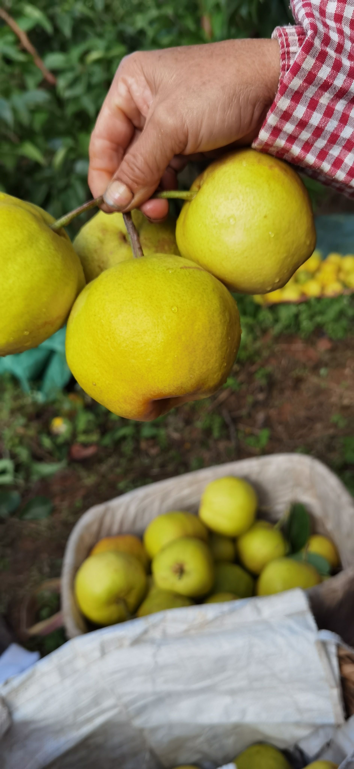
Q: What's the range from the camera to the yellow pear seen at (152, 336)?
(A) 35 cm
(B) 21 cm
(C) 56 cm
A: A
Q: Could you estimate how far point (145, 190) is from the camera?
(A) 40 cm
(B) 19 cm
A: A
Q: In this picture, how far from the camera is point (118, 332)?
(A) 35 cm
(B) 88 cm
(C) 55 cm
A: A
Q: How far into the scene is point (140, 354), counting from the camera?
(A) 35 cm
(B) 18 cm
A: A
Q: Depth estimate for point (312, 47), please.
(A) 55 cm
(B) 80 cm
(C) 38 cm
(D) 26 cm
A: C
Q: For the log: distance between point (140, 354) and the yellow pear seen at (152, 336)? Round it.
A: 1 cm
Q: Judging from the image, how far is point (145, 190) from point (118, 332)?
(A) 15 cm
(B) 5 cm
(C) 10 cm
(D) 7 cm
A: C
